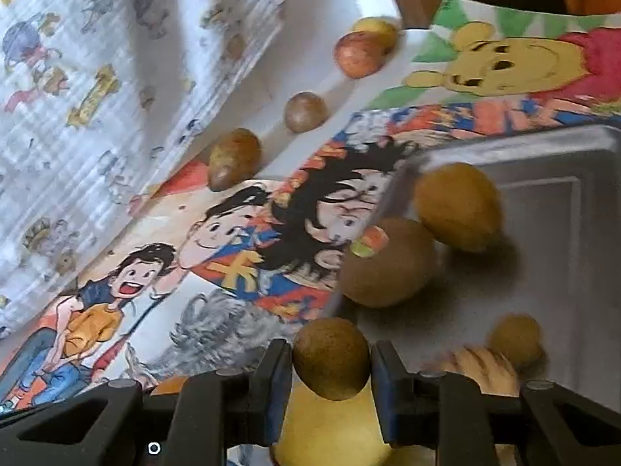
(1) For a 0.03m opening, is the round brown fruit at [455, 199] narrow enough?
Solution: no
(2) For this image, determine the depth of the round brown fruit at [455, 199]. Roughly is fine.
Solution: about 0.29m
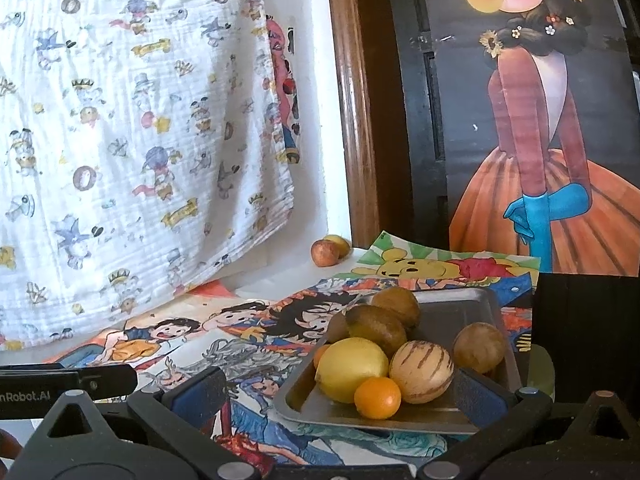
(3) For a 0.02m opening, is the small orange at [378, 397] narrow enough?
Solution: no
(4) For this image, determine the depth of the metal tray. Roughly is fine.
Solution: about 0.44m
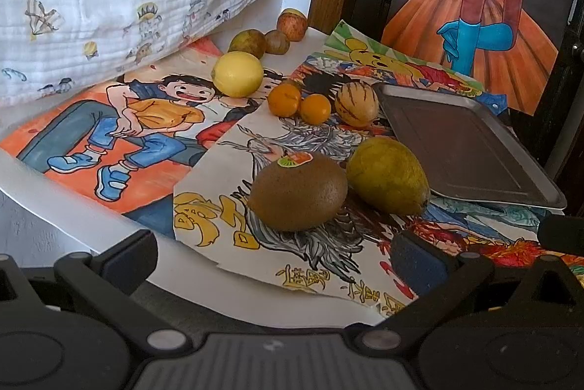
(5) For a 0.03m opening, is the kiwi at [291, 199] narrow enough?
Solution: no
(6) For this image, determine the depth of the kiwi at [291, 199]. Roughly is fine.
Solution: about 0.22m
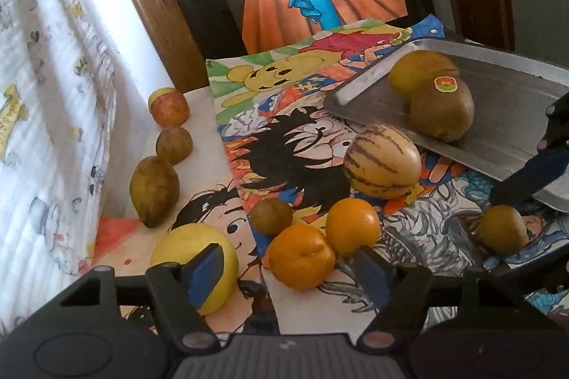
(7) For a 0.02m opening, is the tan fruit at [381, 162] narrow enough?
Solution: no
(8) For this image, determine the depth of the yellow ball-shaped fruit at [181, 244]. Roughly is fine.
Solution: about 0.17m
